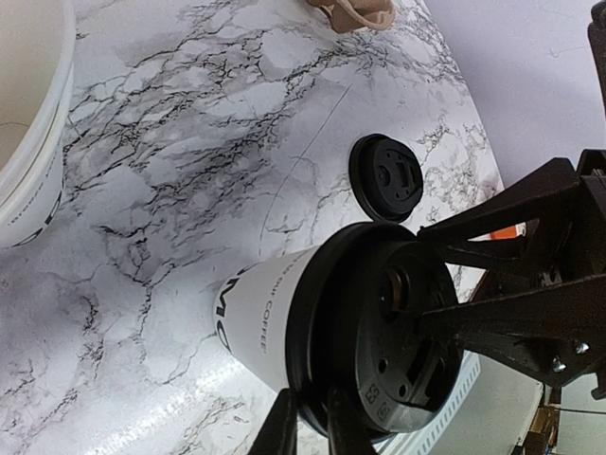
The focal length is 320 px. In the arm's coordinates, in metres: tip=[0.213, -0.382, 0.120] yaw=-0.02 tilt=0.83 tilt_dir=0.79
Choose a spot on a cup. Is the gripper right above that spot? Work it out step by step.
Cup: at (318, 318)
Spot straight below the gripper: (311, 400)
Offset right in the image ≈ 0.001 m
Offset up in the image ≈ 0.027 m
Image right, in the arm's axes = (cos(yaw), sin(yaw)) = (cos(-0.02), sin(-0.02)) = (1.000, -0.020)
Image up, in the arm's axes = (-sin(yaw), cos(yaw)) = (0.020, 1.000)
Move = offset right × image right + offset up × image up = 0.001 × (1.000, -0.020) + 0.027 × (0.020, 1.000) = (0.002, 0.027) m
New position = tip + move = (0.213, -0.382) + (0.002, 0.027) = (0.215, -0.355) m
Length of the move = √(0.002² + 0.027²) = 0.027 m
Lined up (within 0.02 m)? 0.027 ≥ 0.02, so no
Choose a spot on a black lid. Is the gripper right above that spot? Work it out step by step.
Black lid: at (385, 175)
Spot straight below the gripper: (311, 400)
Offset right in the image ≈ 0.158 m
Offset up in the image ≈ 0.127 m
Image right, in the arm's axes = (cos(yaw), sin(yaw)) = (cos(-0.02), sin(-0.02)) = (1.000, -0.020)
Image up, in the arm's axes = (-sin(yaw), cos(yaw)) = (0.020, 1.000)
Move = offset right × image right + offset up × image up = 0.158 × (1.000, -0.020) + 0.127 × (0.020, 1.000) = (0.161, 0.124) m
New position = tip + move = (0.213, -0.382) + (0.161, 0.124) = (0.374, -0.258) m
Length of the move = √(0.161² + 0.124²) = 0.203 m
Lined up (within 0.02 m)? 0.203 ≥ 0.02, so no
